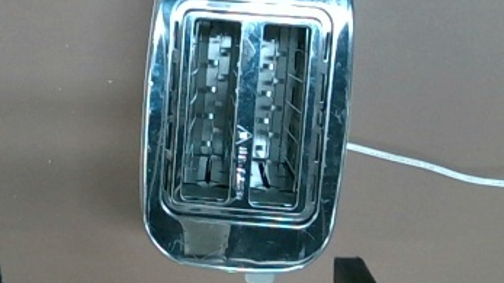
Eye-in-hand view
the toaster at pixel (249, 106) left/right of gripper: Right.
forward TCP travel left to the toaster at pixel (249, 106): 260 millimeters.
